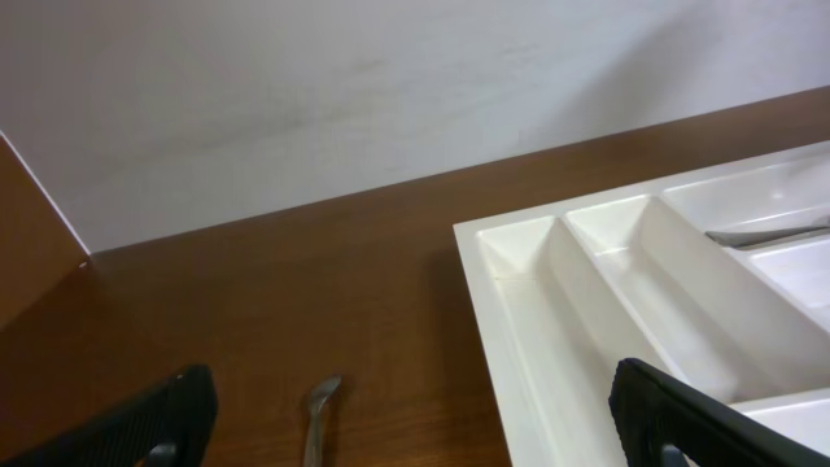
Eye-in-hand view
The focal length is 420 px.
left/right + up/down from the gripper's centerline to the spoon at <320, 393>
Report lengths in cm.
7.1 centimeters left, 17.3 centimeters down

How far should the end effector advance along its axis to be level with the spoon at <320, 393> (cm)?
~15.9 centimeters

